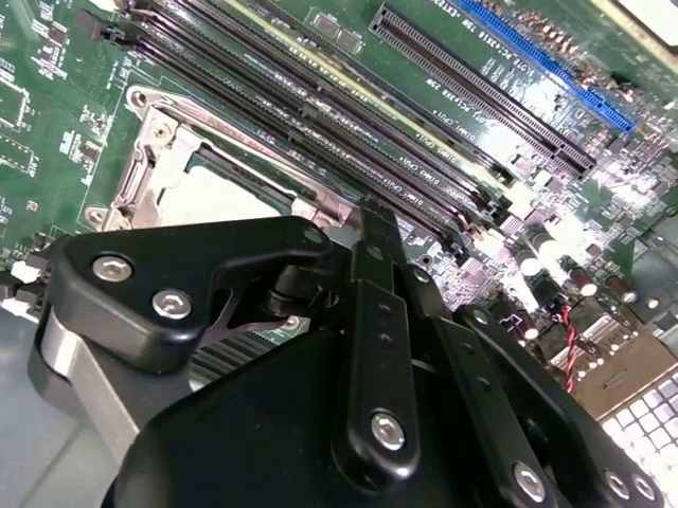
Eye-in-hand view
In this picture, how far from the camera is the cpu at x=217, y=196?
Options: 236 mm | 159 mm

159 mm

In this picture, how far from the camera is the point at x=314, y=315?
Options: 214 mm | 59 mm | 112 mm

112 mm

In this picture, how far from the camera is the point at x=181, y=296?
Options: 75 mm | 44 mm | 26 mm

75 mm

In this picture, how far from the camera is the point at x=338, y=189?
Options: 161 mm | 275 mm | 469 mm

161 mm

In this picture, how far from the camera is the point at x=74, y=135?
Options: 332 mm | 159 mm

159 mm

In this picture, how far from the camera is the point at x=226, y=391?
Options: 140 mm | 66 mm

66 mm

